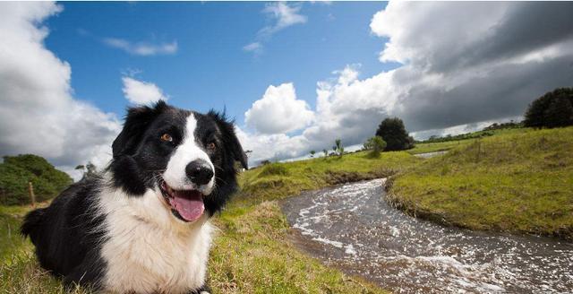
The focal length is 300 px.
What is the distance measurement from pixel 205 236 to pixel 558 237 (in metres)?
10.7

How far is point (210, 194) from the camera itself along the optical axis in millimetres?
3424

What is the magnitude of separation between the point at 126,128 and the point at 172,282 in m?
1.74

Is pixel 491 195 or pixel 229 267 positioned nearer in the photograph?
pixel 229 267

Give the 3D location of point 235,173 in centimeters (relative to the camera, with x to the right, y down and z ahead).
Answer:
(-68, 35, 402)

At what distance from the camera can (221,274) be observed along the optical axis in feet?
15.4

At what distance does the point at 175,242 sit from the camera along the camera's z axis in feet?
10.4

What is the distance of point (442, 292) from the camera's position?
6.54 meters

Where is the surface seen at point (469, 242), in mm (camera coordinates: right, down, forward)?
(5753, 2996, 9516)

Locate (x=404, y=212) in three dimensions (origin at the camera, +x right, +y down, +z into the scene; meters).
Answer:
(5.36, 2.99, 13.78)

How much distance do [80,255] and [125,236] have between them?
2.27 feet

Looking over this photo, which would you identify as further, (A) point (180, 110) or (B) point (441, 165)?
(B) point (441, 165)

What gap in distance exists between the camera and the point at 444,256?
864cm

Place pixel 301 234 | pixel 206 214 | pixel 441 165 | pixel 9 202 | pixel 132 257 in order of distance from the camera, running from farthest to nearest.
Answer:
pixel 9 202
pixel 441 165
pixel 301 234
pixel 206 214
pixel 132 257

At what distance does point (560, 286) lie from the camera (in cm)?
652

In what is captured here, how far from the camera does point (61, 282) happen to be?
10.7 ft

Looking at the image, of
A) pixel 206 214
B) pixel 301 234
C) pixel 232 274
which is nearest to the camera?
pixel 206 214

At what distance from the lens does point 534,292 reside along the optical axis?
6395 mm

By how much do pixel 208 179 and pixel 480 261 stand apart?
834cm

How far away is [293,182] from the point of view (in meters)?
24.3

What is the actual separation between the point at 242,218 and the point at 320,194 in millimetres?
9942

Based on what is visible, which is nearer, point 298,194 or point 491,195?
point 491,195

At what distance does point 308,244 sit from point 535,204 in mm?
8098
